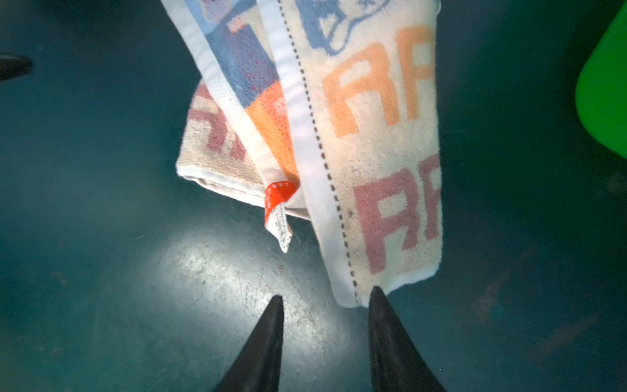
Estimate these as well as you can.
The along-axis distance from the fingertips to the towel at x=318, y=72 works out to 7.0 centimetres.
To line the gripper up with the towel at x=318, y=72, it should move 0.4 centimetres to the right and 8.3 centimetres up.
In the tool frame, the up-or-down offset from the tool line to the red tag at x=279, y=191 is 2.2 centimetres up.
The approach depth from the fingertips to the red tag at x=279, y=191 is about 5.7 centimetres.
